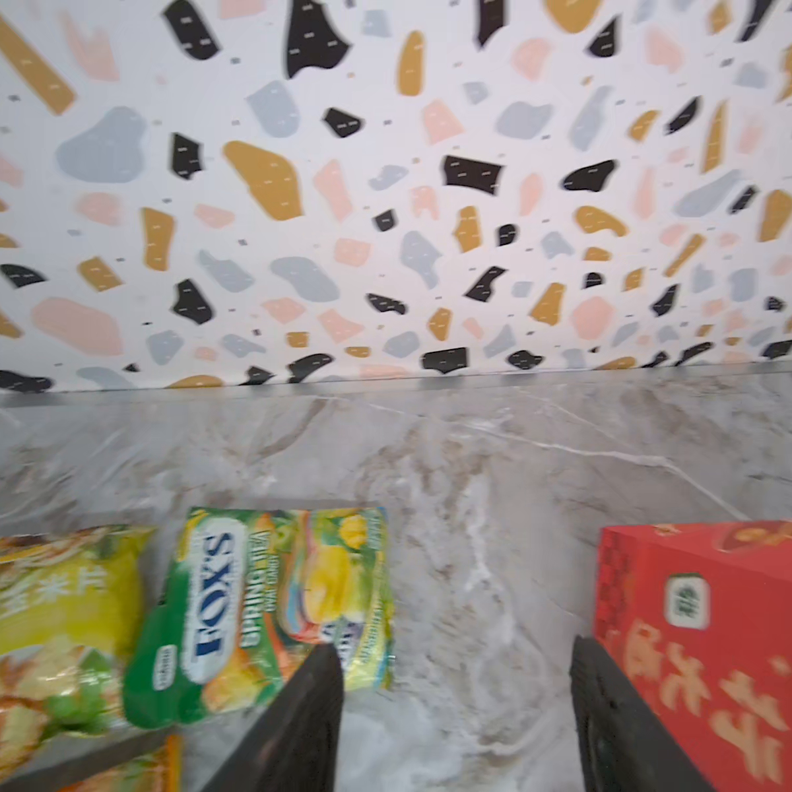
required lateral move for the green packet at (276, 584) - left
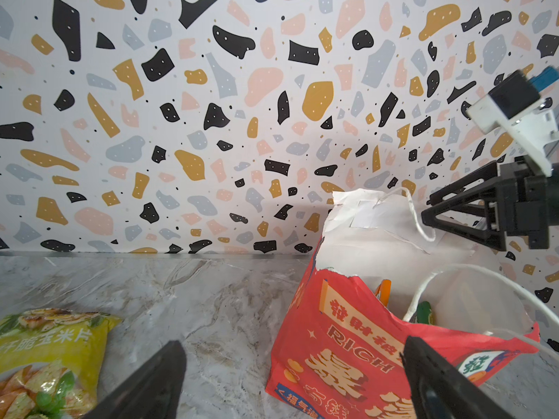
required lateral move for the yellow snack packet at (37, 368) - left
